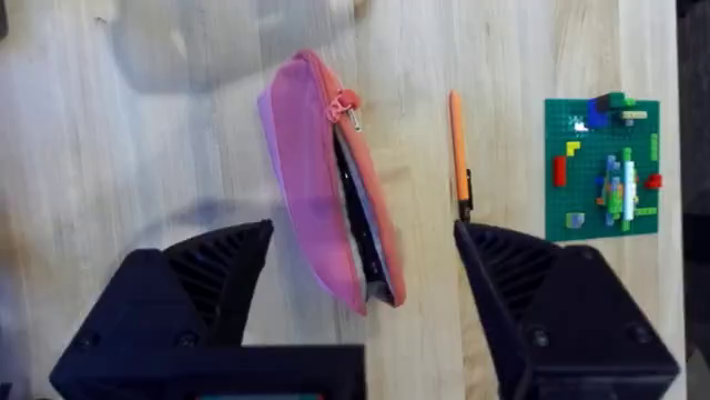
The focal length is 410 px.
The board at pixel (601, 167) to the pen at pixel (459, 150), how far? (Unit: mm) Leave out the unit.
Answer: 184
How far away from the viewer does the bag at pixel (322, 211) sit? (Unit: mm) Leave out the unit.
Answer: 318
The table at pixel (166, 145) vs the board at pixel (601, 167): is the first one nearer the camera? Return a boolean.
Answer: True
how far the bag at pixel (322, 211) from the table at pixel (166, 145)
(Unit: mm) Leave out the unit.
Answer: 157
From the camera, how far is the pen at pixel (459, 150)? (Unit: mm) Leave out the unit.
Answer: 422
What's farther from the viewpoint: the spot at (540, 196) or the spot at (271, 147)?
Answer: spot at (540, 196)
